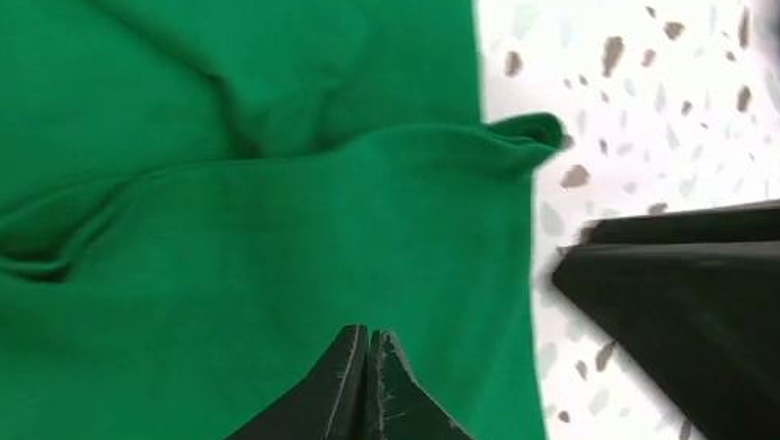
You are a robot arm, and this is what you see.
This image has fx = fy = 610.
How far is the green cloth at [192, 146] laterally from where the fingertips are?
=> 2.5 inches to the left
Tell me the distance from the viewpoint to the green cloth at [192, 146].
=> 8.2 inches
